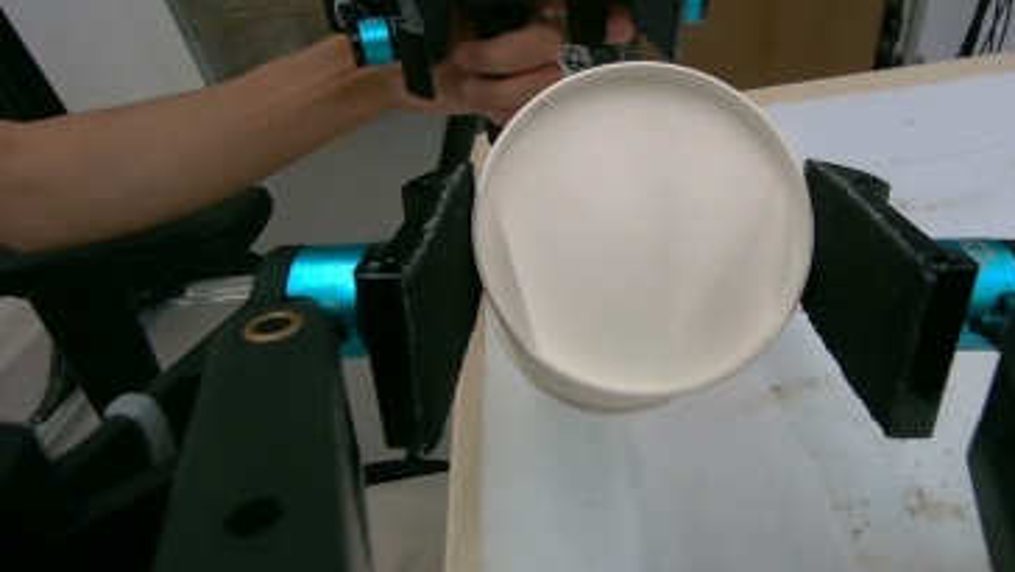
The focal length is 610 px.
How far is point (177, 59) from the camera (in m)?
2.193
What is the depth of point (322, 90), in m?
0.343
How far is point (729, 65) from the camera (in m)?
1.860
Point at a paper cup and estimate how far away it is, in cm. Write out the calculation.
Position in the image: (642, 227)
Edge pixels: (593, 69), (691, 389)
Apparent span = √((691 - 593)² + (389 - 69)²) = 335 px
Real span ≈ 5.7 cm
Depth = focal length × real span / apparent span = 610 × 5.7 / 335 = 10.4 cm
